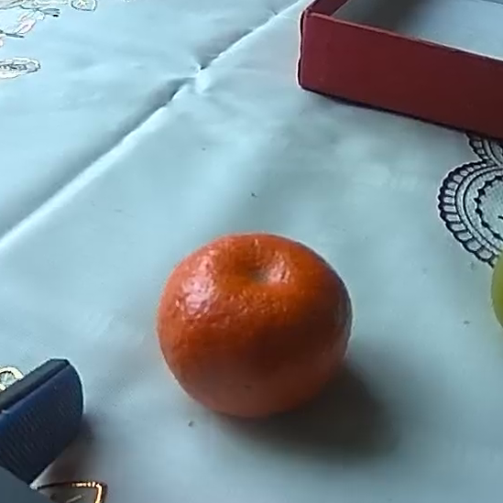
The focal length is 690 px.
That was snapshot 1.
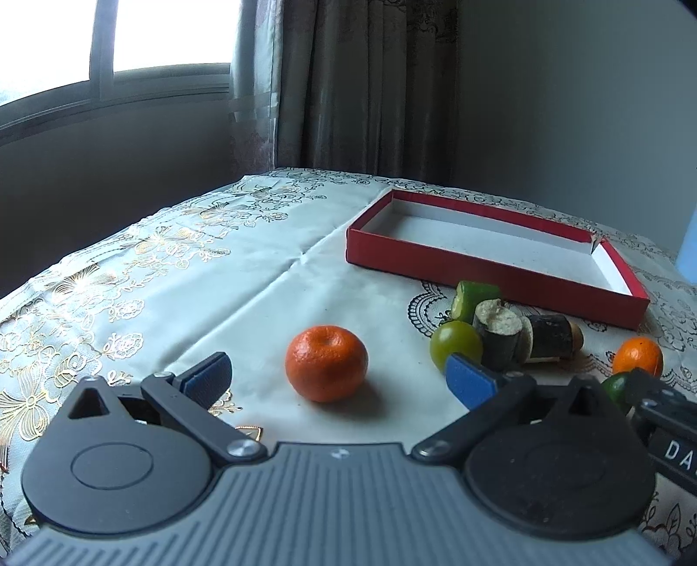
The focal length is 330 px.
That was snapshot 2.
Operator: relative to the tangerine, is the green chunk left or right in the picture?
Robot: right
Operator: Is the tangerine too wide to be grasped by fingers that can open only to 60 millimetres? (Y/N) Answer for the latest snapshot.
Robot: N
